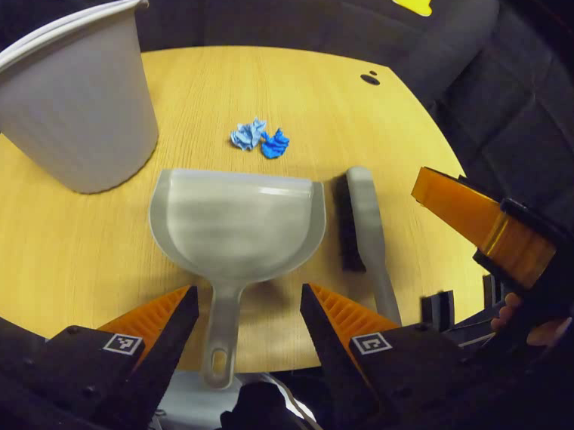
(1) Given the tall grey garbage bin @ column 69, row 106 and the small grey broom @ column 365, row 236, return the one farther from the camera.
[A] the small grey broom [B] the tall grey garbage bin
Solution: [A] the small grey broom
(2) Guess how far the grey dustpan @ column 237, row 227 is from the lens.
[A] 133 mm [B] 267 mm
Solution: [B] 267 mm
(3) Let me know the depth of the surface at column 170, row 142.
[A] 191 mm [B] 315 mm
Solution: [B] 315 mm
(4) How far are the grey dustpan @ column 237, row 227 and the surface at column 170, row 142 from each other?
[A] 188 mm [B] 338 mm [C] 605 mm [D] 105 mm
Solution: [A] 188 mm
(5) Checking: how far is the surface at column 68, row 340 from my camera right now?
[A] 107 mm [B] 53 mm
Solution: [B] 53 mm
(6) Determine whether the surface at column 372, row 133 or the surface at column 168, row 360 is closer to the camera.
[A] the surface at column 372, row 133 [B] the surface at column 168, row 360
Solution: [B] the surface at column 168, row 360
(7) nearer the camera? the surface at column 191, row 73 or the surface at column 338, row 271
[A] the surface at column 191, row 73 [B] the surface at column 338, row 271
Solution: [B] the surface at column 338, row 271
